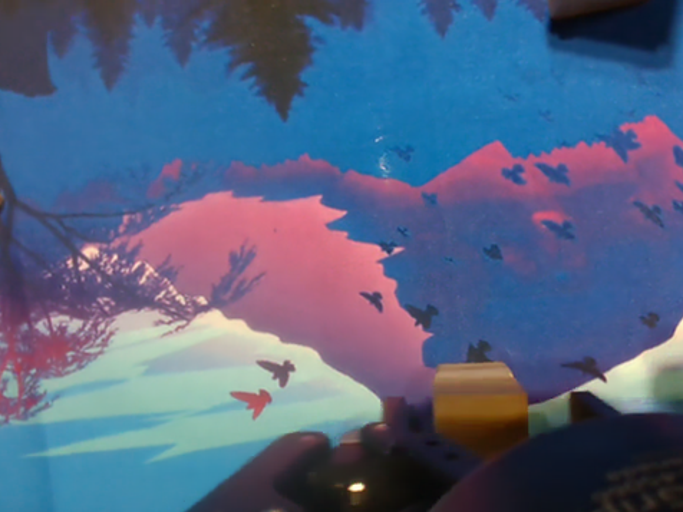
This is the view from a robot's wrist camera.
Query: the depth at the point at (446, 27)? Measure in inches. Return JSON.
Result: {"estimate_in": 12.7}
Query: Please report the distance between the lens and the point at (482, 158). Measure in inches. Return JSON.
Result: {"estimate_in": 12.6}
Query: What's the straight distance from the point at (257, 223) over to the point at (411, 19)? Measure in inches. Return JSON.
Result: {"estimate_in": 5.0}
